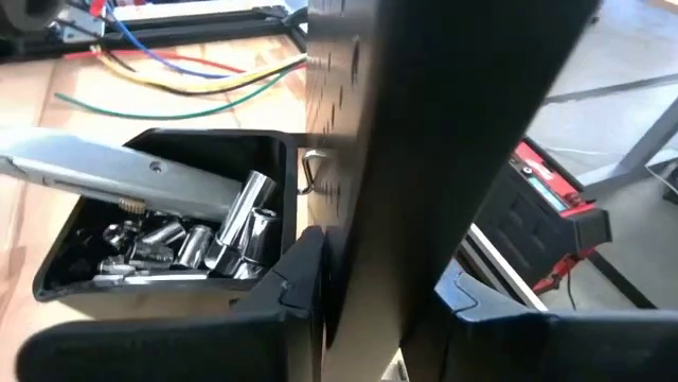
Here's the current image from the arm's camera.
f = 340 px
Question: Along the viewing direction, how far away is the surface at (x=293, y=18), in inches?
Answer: About 23.5 in.

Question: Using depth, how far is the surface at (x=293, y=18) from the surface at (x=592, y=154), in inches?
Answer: Looks like 76.9 in.

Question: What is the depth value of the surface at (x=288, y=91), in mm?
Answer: That's 473 mm.

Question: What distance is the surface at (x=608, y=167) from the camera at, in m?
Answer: Its depth is about 1.741 m.

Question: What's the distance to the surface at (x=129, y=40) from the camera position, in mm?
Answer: Looks like 516 mm.

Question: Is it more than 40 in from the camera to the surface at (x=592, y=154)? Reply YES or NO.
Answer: YES

